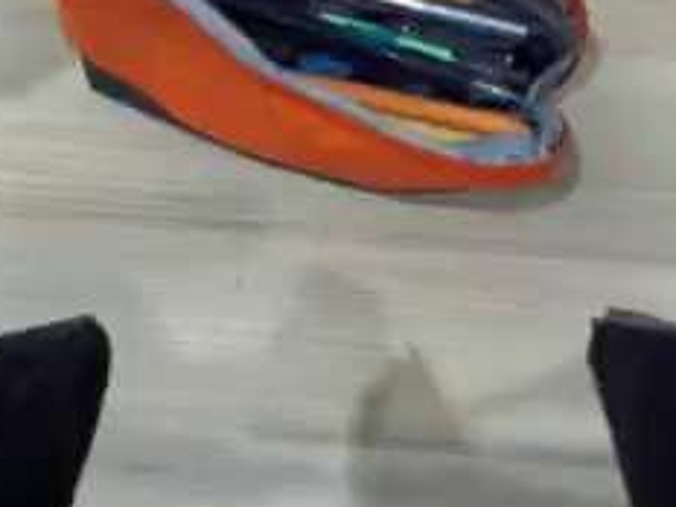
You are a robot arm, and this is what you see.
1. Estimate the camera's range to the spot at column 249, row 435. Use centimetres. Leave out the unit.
46.9
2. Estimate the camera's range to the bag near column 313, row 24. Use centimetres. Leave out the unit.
45.3
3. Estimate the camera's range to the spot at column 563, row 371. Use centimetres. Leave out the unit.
45.6
